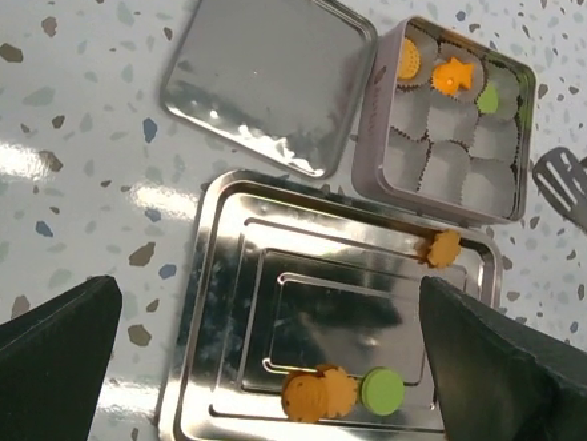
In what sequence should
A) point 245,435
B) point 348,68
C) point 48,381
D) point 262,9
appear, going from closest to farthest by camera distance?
point 48,381 → point 245,435 → point 262,9 → point 348,68

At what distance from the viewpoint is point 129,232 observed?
17.21 inches

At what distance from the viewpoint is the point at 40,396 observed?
0.334ft

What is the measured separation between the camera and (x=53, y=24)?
0.42 m

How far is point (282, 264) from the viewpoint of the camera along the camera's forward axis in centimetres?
48.9

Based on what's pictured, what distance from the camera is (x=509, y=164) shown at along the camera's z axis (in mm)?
566

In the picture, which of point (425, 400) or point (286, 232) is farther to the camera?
point (425, 400)

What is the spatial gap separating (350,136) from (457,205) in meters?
0.13

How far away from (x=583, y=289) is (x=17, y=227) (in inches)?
25.04

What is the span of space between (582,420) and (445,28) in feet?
1.72

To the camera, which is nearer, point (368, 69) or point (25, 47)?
point (25, 47)

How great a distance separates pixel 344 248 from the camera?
0.52 metres

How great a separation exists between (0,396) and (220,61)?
0.43 metres

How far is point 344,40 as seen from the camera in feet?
1.76

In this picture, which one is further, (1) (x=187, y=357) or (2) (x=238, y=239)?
(2) (x=238, y=239)

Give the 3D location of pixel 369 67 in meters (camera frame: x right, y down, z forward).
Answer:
(0.080, -0.162, 0.541)

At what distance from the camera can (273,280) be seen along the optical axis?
19.07 inches

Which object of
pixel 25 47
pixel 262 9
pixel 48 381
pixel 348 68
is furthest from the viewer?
pixel 348 68

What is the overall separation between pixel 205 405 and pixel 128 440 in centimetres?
6.7

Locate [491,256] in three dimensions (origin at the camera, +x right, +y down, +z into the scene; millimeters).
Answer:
(223, 40, 582)

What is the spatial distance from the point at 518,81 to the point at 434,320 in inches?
20.89

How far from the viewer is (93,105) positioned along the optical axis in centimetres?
43.3

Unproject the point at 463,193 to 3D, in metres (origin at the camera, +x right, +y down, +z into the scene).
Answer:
(0.186, -0.029, 0.562)
